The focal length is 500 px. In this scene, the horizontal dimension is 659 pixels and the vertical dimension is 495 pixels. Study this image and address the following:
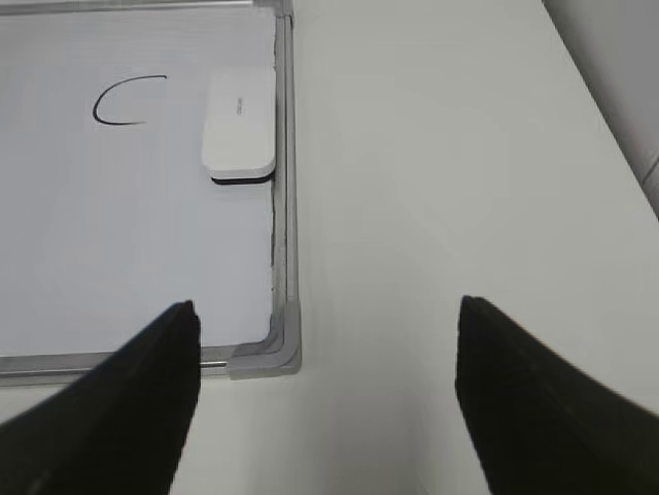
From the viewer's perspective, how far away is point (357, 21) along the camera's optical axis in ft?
1.891

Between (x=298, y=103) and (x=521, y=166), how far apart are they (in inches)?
8.51

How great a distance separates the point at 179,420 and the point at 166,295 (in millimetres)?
272

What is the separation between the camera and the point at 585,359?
33.9 centimetres

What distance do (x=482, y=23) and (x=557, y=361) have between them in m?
0.559

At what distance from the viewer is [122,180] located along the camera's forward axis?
1.407 ft

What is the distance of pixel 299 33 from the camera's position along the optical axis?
0.563 metres

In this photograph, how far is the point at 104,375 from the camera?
0.277ft

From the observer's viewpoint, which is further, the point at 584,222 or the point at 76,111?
the point at 76,111

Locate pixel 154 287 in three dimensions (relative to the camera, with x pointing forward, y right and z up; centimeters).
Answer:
(36.7, -12.8, -4.2)

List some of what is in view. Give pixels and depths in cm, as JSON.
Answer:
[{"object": "white rounded plastic eraser", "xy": [242, 121], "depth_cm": 43.3}, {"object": "silver-framed white dry-erase blackboard", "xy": [286, 155], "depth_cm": 44.7}]

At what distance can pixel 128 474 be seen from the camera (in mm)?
79

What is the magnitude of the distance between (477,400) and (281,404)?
0.236 meters

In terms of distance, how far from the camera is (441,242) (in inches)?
15.61

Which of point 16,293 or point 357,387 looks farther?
point 16,293

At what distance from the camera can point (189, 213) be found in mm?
407

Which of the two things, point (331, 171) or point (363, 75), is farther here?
point (363, 75)

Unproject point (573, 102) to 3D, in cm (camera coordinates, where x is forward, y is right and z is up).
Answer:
(49.3, 23.3, 12.2)
